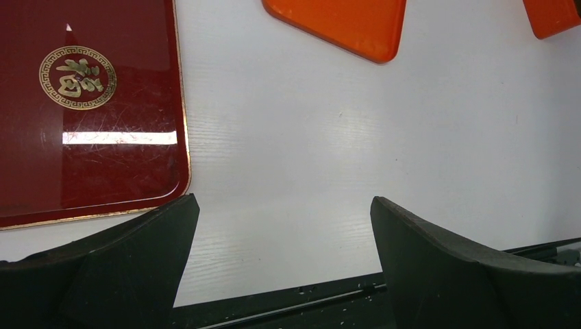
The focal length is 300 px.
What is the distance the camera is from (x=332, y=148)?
34.8cm

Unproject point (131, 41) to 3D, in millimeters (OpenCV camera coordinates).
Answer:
(-149, -115, 268)

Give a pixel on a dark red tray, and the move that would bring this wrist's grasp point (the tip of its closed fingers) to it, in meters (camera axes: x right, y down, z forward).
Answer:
(89, 137), offset (-0.171, -0.043, 0.103)

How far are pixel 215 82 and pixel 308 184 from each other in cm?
14.6

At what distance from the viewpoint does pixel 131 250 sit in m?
0.089

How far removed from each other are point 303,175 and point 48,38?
0.258 m

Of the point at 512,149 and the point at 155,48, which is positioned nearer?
the point at 155,48

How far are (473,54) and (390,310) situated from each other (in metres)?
0.396

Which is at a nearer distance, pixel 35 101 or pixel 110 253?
pixel 110 253

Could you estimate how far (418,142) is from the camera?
0.402 metres

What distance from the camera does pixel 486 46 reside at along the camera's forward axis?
0.466 m

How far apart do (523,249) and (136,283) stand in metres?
0.588

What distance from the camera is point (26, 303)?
0.055 m

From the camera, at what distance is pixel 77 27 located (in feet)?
0.827

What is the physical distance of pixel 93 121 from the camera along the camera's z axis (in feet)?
0.834

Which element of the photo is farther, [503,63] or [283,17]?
[503,63]

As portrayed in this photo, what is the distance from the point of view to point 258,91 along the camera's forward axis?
316 millimetres

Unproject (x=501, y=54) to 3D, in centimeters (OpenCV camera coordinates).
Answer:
(33.9, -18.6, 48.1)
